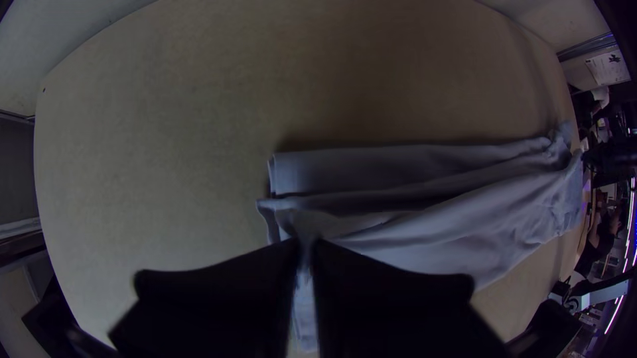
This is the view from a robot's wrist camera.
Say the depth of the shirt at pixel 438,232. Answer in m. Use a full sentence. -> The camera is separated from the shirt at pixel 438,232 by 0.18 m.
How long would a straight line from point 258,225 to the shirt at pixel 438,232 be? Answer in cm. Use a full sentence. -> The estimated distance from the shirt at pixel 438,232 to point 258,225 is 16 cm.
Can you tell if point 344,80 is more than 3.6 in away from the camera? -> Yes.
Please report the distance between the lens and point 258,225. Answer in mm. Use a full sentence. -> Point 258,225 lies at roughly 177 mm from the camera.
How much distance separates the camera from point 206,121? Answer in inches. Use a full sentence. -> The estimated depth of point 206,121 from the camera is 7 in.
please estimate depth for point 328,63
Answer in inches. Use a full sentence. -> Point 328,63 appears at a camera distance of 7 in.
